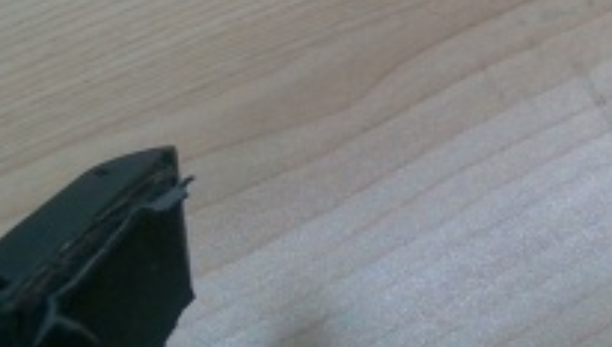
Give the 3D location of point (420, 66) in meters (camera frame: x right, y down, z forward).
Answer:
(0.026, -0.025, 0.145)

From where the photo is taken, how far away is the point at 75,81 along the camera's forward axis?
0.167 m

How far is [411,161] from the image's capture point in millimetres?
137

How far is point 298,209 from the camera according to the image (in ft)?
0.457

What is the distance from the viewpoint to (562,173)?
12.8cm

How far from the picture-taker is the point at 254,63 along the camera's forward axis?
0.157 m

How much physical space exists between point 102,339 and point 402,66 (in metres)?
0.094

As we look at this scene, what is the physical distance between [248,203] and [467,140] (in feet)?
0.162

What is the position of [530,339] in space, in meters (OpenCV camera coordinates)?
(0.042, 0.031, 0.118)

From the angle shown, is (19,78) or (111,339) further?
(19,78)

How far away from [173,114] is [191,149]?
11 mm

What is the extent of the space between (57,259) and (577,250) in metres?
0.094

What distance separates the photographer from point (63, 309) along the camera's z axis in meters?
0.068

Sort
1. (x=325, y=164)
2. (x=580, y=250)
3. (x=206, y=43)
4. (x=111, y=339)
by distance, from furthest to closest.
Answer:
1. (x=206, y=43)
2. (x=325, y=164)
3. (x=580, y=250)
4. (x=111, y=339)

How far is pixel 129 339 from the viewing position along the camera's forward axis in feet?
0.270

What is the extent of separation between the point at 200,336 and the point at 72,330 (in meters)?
0.067

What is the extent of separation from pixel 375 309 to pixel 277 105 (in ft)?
0.172

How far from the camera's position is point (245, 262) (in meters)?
0.138

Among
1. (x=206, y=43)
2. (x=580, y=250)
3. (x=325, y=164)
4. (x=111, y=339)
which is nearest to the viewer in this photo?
(x=111, y=339)

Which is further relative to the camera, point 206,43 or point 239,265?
point 206,43

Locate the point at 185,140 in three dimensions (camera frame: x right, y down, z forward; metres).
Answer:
(-0.027, -0.008, 0.153)

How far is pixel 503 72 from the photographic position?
14.0 centimetres
